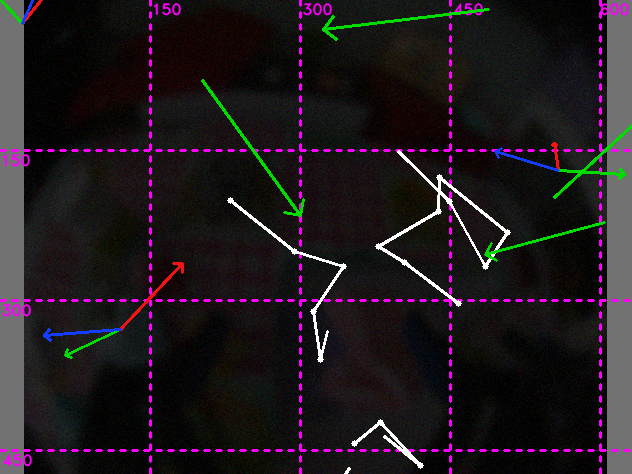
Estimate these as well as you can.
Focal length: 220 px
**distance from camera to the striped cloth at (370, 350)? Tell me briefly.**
From the viewpoint of this photo, the striped cloth at (370, 350) is 13 cm away.

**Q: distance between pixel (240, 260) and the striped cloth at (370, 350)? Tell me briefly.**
The vector from pixel (240, 260) to the striped cloth at (370, 350) has a length of 14 cm.

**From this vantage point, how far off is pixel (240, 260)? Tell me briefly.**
The camera is separated from pixel (240, 260) by 20 cm.

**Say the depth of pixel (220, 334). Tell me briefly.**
From the lens, pixel (220, 334) is about 9 cm away.

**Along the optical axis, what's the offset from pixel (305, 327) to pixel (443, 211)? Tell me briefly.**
Relative to the camera, pixel (443, 211) is deeper than pixel (305, 327) by 11 cm.

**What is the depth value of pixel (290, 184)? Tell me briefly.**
Seen from the camera, pixel (290, 184) lies at a depth of 24 cm.

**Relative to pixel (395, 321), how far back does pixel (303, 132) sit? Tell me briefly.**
The range offset of pixel (303, 132) beyond pixel (395, 321) is 12 cm.

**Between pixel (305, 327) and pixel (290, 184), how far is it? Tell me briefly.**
Between pixel (290, 184) and pixel (305, 327), the distance is 15 cm.

